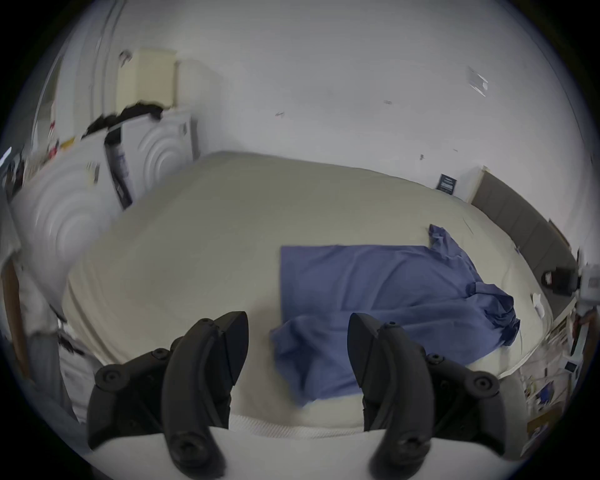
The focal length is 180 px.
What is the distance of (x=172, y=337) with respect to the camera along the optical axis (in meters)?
0.219

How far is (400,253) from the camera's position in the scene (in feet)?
1.335

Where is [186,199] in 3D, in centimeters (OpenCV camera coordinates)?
(-41.3, -15.0, 54.3)

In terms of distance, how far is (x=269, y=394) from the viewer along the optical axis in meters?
0.183

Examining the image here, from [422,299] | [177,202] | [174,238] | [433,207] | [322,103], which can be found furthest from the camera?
[322,103]

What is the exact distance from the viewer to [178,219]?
0.452 m

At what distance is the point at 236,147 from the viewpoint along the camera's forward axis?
107.8cm

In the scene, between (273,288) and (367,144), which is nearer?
(273,288)

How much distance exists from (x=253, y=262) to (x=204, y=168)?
710mm

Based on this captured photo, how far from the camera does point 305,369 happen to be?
0.206 meters

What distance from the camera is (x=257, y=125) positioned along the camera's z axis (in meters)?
0.970

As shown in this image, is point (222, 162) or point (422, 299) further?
point (222, 162)

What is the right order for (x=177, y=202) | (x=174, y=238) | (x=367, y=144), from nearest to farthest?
(x=174, y=238) < (x=177, y=202) < (x=367, y=144)

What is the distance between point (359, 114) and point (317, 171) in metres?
0.491

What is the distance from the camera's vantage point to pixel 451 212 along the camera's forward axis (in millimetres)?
713

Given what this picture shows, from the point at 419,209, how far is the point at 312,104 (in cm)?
84.0

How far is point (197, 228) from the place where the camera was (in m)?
0.429

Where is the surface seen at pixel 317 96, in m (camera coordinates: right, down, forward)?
(0.100, -0.855, 0.821)

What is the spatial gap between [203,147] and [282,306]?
52.58 inches

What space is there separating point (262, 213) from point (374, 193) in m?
0.506

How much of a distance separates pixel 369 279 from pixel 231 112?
4.094ft

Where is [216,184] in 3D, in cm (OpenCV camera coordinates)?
(-33.7, -22.7, 64.1)

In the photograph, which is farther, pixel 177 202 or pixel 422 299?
pixel 177 202
